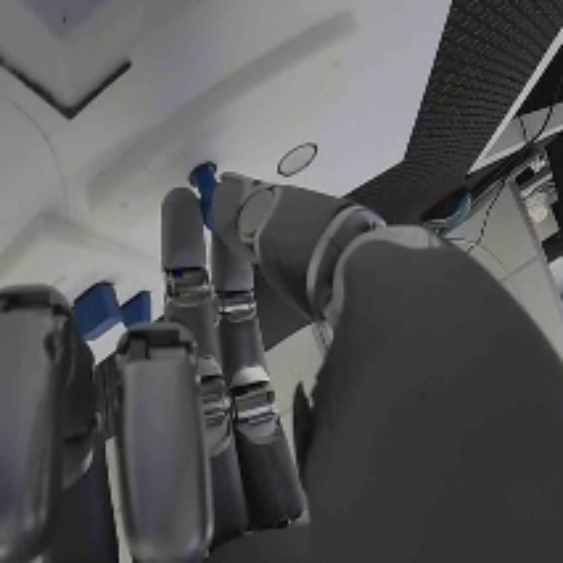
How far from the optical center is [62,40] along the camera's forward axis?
0.072 m

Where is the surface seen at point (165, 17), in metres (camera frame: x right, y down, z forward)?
(-0.031, -0.056, 0.084)

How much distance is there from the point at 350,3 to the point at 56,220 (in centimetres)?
12.5

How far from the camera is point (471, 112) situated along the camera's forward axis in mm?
260

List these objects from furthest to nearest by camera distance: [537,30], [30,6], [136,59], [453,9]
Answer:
[537,30], [453,9], [136,59], [30,6]

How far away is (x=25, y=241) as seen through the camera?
0.124m

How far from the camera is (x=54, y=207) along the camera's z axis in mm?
120

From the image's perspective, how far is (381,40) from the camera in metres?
0.132

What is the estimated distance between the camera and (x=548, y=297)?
3.848 feet

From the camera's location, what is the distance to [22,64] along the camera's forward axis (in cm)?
7.0

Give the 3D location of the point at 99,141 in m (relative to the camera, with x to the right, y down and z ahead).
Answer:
(-0.061, -0.038, 0.108)

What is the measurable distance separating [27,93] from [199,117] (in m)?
0.060

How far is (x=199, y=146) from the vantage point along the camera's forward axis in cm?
13.7

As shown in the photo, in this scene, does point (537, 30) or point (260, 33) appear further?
point (537, 30)

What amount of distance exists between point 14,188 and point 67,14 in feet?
0.187

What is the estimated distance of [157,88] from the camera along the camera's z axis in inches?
4.08

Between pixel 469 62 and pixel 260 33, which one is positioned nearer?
pixel 260 33

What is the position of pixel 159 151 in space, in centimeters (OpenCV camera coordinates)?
(-4.6, -3.9, 12.9)

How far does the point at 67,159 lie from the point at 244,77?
2.50 inches

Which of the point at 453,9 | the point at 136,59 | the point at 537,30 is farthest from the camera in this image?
the point at 537,30

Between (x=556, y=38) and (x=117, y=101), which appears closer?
(x=117, y=101)

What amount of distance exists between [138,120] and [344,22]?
7.5 cm

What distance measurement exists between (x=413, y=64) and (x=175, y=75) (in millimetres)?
117
